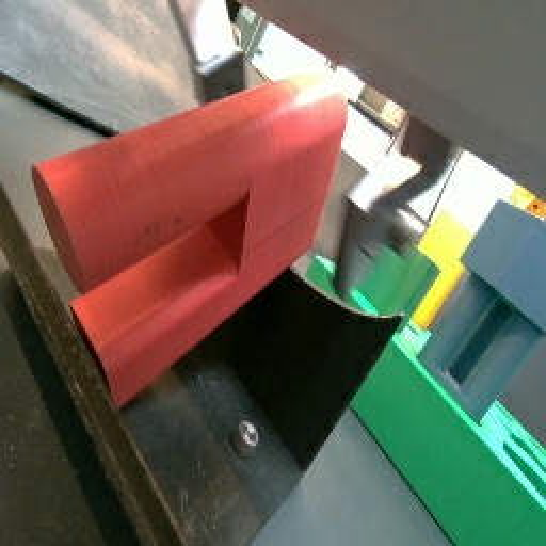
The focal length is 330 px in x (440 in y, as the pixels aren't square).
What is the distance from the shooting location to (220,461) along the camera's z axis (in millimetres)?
123

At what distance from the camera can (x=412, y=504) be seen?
20.8 cm

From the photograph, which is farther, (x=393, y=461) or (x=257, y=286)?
(x=393, y=461)

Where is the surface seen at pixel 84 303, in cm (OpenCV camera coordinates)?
(-5.6, 0.7, 10.1)

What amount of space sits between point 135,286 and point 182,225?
0.03 m

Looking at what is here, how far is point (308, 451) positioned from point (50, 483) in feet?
0.33

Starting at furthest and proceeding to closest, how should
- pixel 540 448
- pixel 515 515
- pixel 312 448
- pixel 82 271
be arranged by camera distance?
pixel 540 448 > pixel 515 515 > pixel 312 448 > pixel 82 271

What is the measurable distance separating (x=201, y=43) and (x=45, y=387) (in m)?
0.11

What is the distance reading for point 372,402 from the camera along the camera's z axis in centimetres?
23.9

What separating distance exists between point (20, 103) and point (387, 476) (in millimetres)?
327

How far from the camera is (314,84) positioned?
120 millimetres

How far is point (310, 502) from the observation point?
0.15m

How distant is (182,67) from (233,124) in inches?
14.84

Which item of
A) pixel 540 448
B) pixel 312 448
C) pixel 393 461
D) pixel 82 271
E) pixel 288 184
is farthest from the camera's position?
pixel 540 448

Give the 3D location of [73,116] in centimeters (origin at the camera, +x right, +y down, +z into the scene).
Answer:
(-17.6, -10.7, 30.0)

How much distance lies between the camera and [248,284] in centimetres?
13.2

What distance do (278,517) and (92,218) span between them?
109 millimetres

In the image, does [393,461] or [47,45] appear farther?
[47,45]

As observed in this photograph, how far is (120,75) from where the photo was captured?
0.34 metres

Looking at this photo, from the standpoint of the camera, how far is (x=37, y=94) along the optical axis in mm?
266

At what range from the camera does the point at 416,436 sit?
221 mm

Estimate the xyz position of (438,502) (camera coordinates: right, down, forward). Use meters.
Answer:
(0.109, 0.110, 0.210)

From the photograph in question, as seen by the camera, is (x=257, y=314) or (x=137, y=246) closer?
(x=137, y=246)
